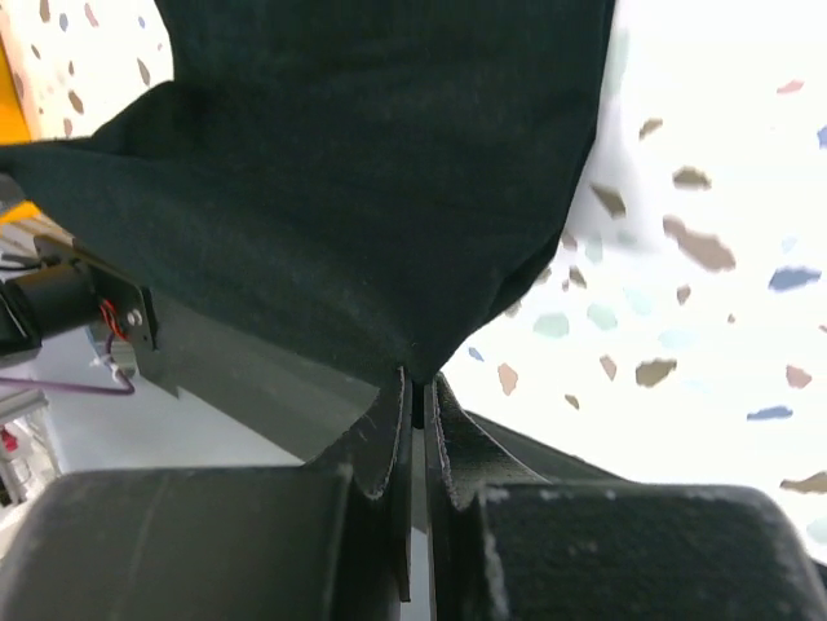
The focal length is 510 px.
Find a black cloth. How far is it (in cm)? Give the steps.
Position in the image: (349, 177)
Endpoints: (25, 191), (573, 191)
Size in pixels = 573 − 25 = 548 px
Actual size ≈ 25.7 cm
Depth = focal length × actual size / size in pixels = 510 × 25.7 / 548 = 23.9 cm
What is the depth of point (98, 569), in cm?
3.0
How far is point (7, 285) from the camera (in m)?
0.432
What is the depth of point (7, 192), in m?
0.242
